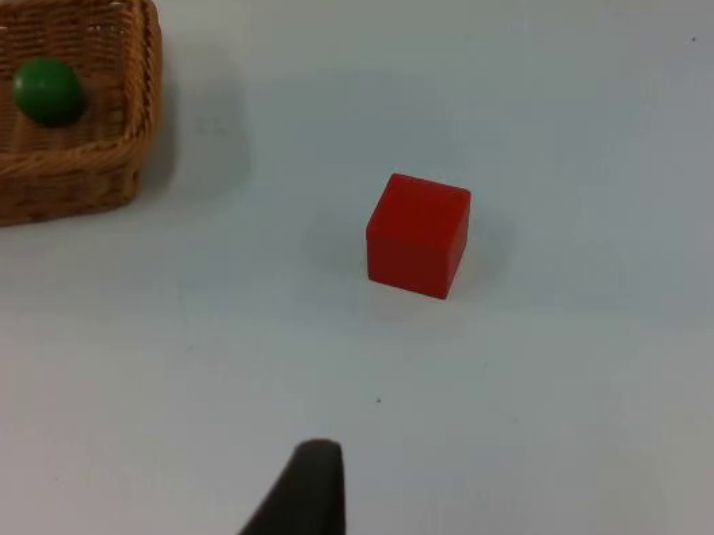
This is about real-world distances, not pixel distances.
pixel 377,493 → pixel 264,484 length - 5.6 cm
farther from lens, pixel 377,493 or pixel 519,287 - pixel 519,287
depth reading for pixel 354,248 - 51.2 cm
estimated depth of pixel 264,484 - 41.2 cm
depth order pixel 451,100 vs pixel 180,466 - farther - pixel 451,100
